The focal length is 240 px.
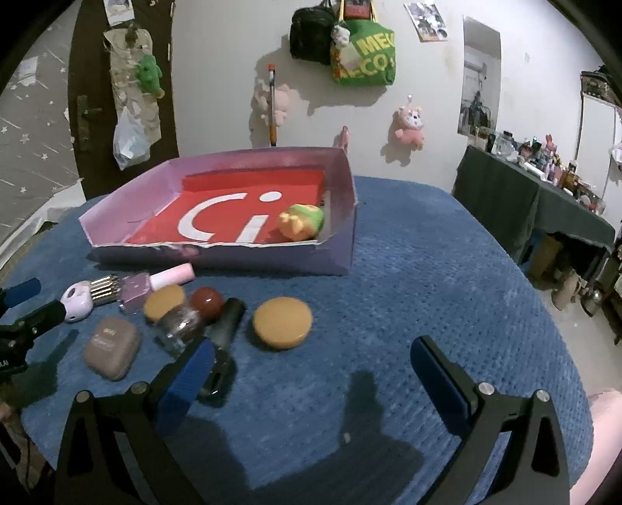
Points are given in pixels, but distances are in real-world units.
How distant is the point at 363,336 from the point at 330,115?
1311 mm

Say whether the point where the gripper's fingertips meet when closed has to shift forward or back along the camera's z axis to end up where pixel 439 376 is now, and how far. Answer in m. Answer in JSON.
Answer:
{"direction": "back", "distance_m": 0.052}

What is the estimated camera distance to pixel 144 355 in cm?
13.6

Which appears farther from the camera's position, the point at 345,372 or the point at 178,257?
the point at 178,257

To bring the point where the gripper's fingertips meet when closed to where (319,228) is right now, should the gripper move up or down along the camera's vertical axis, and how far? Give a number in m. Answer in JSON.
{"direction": "up", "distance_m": 0.076}

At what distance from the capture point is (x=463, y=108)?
0.951 metres

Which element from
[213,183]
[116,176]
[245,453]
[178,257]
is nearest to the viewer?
[245,453]

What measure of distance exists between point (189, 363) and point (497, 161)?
135.2 centimetres

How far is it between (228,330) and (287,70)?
4.502 feet

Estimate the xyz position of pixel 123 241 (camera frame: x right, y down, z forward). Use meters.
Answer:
(-0.261, -0.038, 0.252)

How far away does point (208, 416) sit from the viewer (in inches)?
4.32

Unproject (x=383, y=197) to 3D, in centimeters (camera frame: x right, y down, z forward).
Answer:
(11.5, -11.6, 35.6)

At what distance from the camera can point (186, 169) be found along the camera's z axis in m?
0.357

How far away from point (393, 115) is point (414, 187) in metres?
1.001

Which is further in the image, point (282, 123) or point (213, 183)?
point (282, 123)

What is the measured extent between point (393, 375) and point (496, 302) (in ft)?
0.445

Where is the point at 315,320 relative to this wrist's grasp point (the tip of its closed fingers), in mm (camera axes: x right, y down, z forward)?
(1, 0, 39)

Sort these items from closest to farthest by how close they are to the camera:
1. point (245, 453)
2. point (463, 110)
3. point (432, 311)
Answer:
point (245, 453)
point (432, 311)
point (463, 110)

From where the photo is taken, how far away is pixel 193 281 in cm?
19.9

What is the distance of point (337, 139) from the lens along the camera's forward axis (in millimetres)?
1202

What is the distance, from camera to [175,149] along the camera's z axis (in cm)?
121.5

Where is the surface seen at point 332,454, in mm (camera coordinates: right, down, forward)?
(11, 96, 96)

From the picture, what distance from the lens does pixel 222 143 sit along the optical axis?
4.071 ft

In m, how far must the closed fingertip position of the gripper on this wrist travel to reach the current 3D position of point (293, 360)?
0.028

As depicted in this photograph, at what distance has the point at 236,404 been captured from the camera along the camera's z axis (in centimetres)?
11.8

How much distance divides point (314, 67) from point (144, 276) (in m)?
1.331

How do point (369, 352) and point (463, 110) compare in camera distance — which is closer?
point (369, 352)
